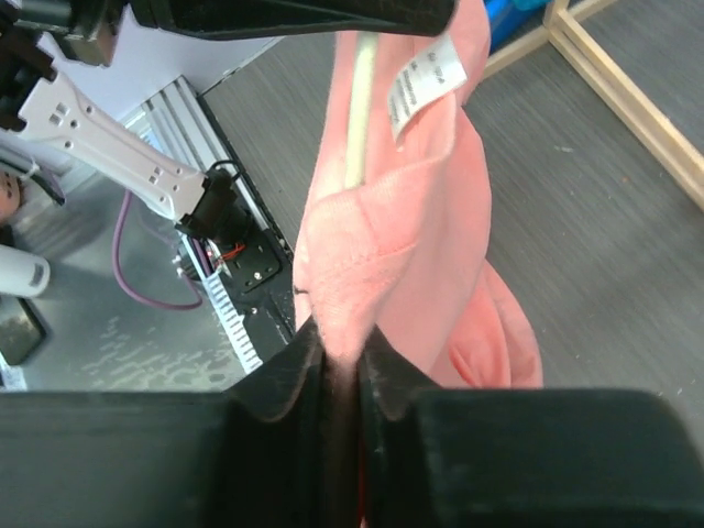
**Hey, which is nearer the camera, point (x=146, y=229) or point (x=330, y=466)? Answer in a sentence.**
Of point (x=146, y=229) and point (x=330, y=466), the lower depth value goes to point (x=330, y=466).

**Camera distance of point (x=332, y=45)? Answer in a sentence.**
The depth of point (x=332, y=45) is 68.4 cm.

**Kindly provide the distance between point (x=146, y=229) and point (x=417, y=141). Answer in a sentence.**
The segment joining point (x=146, y=229) and point (x=417, y=141) has a length of 64.1 cm.

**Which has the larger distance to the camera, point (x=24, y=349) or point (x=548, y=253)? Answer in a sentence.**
Given point (x=24, y=349) and point (x=548, y=253), the farther one from the lens is point (x=24, y=349).

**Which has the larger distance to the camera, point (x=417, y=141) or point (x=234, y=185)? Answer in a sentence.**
Seen from the camera, of point (x=417, y=141) and point (x=234, y=185) the further one is point (x=234, y=185).

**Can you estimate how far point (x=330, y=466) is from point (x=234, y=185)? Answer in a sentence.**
distance from point (x=234, y=185) to point (x=330, y=466) is roughly 61.5 cm

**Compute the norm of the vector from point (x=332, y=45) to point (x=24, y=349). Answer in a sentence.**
The segment joining point (x=332, y=45) and point (x=24, y=349) has a length of 68.6 cm.

